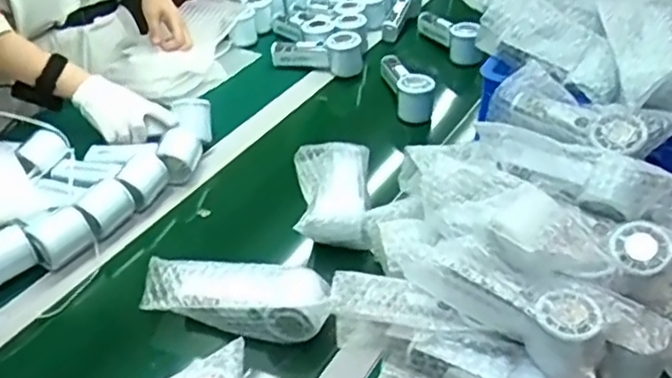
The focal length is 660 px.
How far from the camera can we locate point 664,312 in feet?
2.172

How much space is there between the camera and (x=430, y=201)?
724mm

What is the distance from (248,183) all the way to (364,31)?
1.175 ft

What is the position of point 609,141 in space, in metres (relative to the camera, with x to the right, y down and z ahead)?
(0.291, -0.051, 0.703)

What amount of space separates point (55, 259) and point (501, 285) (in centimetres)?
49.8

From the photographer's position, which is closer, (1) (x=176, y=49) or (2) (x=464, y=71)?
(1) (x=176, y=49)

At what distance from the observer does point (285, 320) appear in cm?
68.6

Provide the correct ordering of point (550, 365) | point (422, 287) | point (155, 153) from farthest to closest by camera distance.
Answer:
point (155, 153) → point (422, 287) → point (550, 365)

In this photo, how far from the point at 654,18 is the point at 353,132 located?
20.59 inches

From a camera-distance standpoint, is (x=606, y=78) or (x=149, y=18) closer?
(x=606, y=78)

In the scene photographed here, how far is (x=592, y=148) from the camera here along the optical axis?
0.699m

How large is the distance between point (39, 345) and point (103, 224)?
0.451 meters

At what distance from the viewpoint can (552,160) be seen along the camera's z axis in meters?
0.686

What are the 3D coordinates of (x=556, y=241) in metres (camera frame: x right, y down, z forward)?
(0.199, 0.047, 0.594)

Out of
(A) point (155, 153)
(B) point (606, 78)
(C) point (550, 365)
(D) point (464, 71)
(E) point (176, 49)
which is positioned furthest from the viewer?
(D) point (464, 71)

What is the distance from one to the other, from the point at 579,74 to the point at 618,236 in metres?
0.209

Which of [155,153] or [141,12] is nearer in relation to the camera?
[155,153]

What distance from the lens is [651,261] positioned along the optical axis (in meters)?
0.634

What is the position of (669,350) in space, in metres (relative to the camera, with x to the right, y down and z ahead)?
(0.322, 0.156, 0.637)

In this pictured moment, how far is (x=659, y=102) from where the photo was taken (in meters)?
0.701

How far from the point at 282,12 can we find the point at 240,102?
238 mm

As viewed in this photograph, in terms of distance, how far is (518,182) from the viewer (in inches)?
26.45

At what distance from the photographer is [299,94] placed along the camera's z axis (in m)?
1.158
